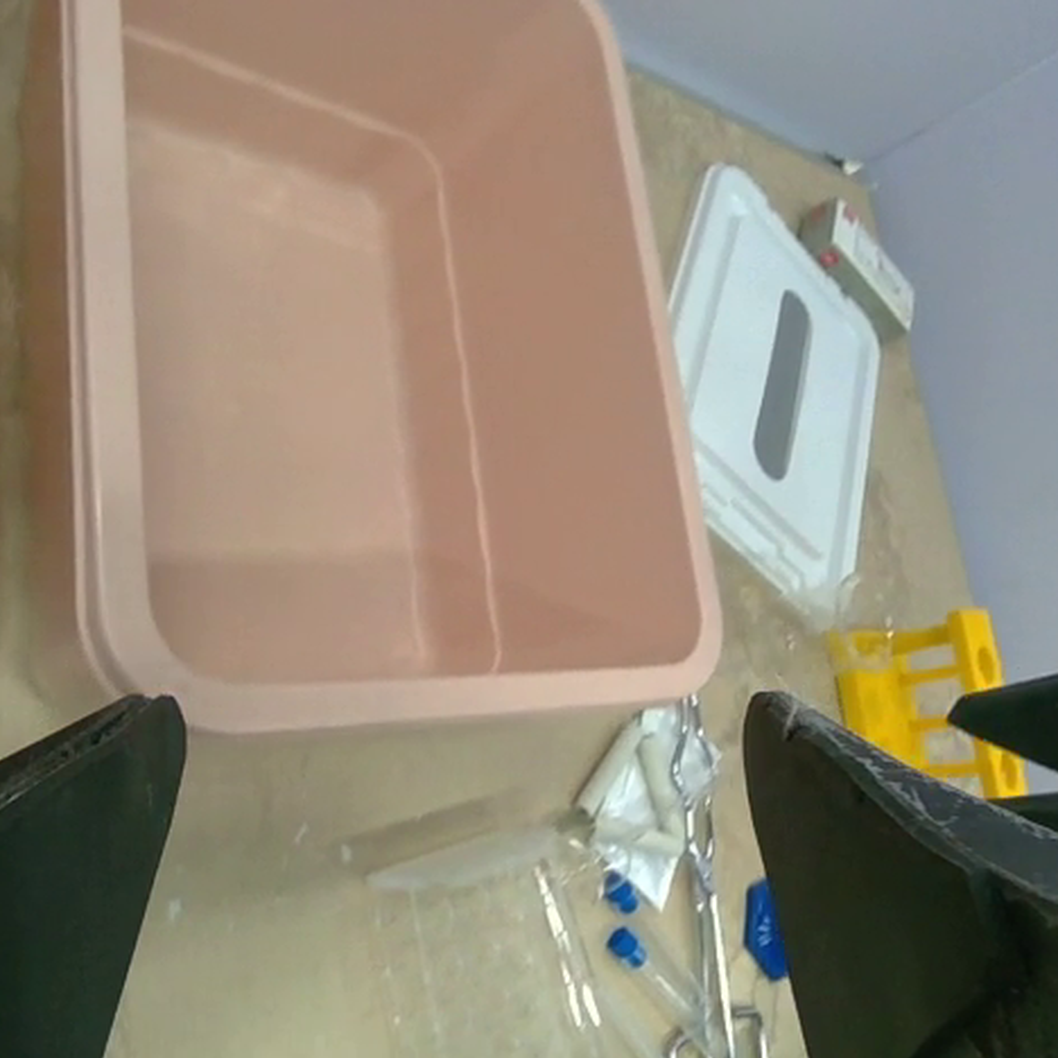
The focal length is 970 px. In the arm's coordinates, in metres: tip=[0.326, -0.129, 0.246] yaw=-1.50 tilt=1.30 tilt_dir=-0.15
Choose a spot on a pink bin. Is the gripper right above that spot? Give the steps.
Pink bin: at (371, 507)
Where the gripper would land: (31, 836)
Gap right in the image ≈ 0.114 m
Gap up in the image ≈ 0.148 m
Image right, in the arm's axes = (cos(yaw), sin(yaw)) = (cos(-1.50), sin(-1.50)) = (0.071, -0.997)
Image up, in the arm's axes = (-sin(yaw), cos(yaw)) = (0.997, 0.071)
Move = gap right * image right + gap up * image up = 0.114 * (0.071, -0.997) + 0.148 * (0.997, 0.071) = (0.156, -0.103) m
New position = tip + move = (0.326, -0.129) + (0.156, -0.103) = (0.482, -0.232) m
Distance to move = sqrt(0.156^2 + (-0.103)^2) = 0.187 m
Lined up (within 0.02 m)? 0.187 >= 0.02, so no
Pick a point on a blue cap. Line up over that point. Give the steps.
Blue cap: at (625, 943)
Where the gripper would land: (31, 836)
Gap right in the image ≈ 0.270 m
Gap up in the image ≈ -0.029 m
Image right, in the arm's axes = (cos(yaw), sin(yaw)) = (cos(-1.50), sin(-1.50)) = (0.071, -0.997)
Image up, in the arm's axes = (-sin(yaw), cos(yaw)) = (0.997, 0.071)
Move = gap right * image right + gap up * image up = 0.270 * (0.071, -0.997) + (-0.029) * (0.997, 0.071) = (-0.010, -0.271) m
New position = tip + move = (0.326, -0.129) + (-0.010, -0.271) = (0.316, -0.400) m
Distance to move = sqrt((-0.010)^2 + (-0.271)^2) = 0.271 m
Lined up before moving (within 0.02 m)? 0.271 >= 0.02, so no
